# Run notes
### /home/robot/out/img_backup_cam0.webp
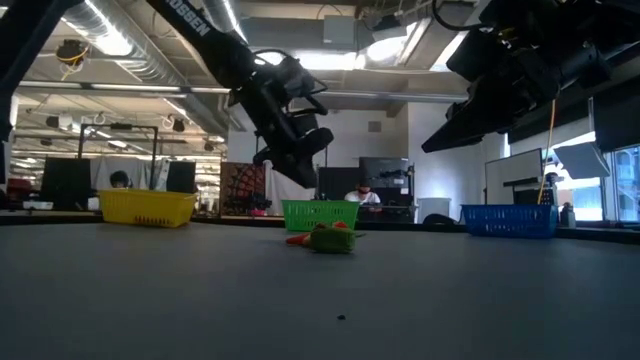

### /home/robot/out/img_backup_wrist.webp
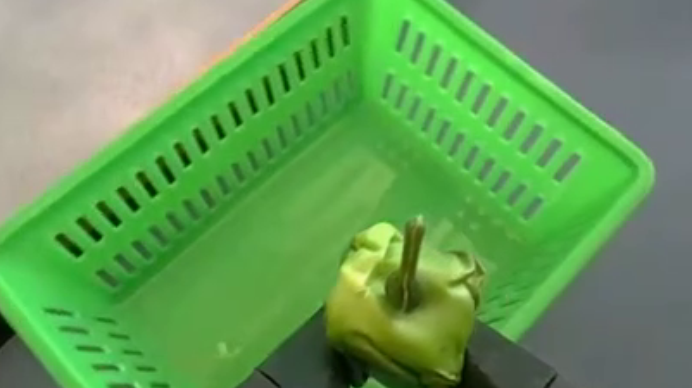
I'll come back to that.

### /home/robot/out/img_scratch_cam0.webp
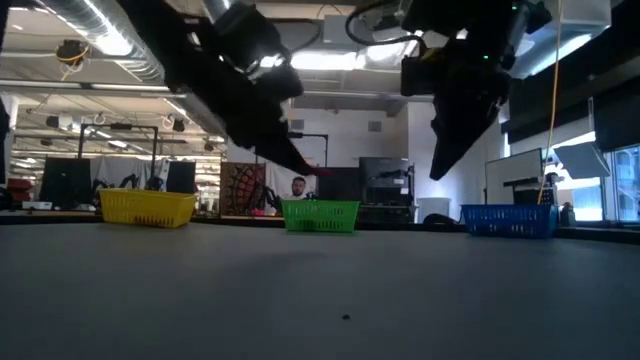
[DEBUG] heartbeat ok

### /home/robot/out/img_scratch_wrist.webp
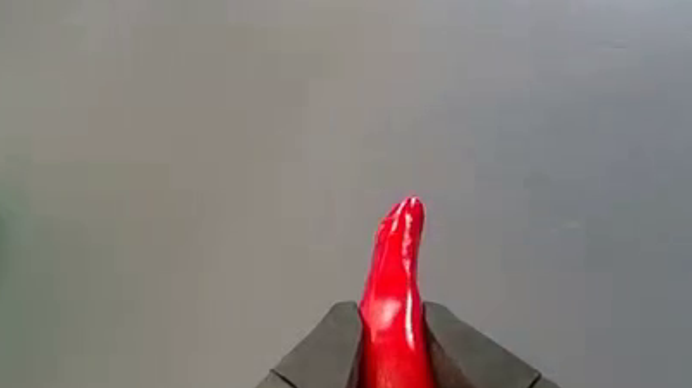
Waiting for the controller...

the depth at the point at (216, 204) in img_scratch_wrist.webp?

22.3 cm.

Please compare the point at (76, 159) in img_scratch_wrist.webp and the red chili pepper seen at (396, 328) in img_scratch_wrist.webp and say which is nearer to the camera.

The red chili pepper seen at (396, 328) in img_scratch_wrist.webp.

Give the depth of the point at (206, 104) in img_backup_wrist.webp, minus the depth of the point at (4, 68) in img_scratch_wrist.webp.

-11.9 cm.

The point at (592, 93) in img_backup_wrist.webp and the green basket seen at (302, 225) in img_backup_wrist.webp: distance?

13.1 cm.

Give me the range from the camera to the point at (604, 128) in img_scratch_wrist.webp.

22.1 cm.

